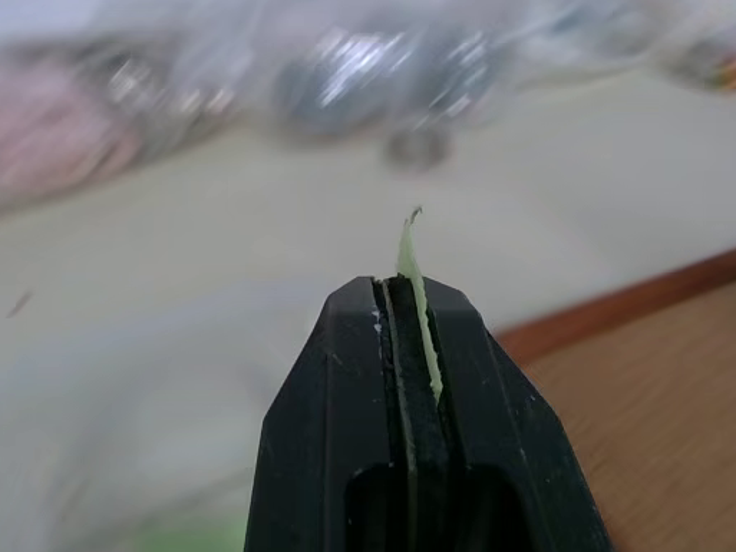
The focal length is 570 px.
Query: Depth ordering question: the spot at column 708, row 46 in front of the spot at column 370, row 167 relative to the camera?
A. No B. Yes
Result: A
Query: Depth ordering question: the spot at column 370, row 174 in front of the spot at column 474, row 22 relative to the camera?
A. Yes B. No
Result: A
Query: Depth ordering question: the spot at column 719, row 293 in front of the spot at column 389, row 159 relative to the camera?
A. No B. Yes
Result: B
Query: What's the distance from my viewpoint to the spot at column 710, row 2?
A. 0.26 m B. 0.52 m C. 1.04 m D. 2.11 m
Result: B
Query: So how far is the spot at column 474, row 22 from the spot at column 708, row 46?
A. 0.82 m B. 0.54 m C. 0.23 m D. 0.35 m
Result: C
